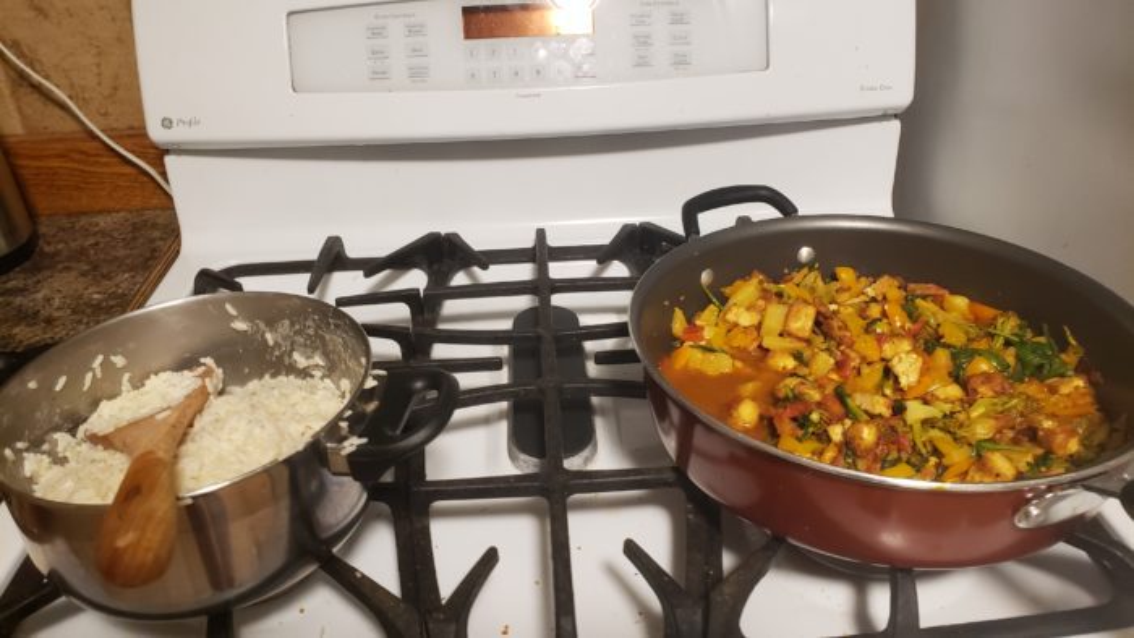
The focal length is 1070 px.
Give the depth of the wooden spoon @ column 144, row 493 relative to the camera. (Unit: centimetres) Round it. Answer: Its depth is about 52 cm.
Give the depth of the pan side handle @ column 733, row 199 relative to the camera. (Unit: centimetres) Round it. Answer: Its depth is about 79 cm.
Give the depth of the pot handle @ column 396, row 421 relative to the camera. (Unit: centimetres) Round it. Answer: Its depth is about 60 cm.
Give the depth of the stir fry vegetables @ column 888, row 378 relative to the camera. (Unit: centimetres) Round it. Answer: Its depth is about 69 cm.
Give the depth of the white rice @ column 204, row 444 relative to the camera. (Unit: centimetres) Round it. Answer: Its depth is about 62 cm.
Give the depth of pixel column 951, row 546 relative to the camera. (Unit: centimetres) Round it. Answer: Its depth is about 55 cm.
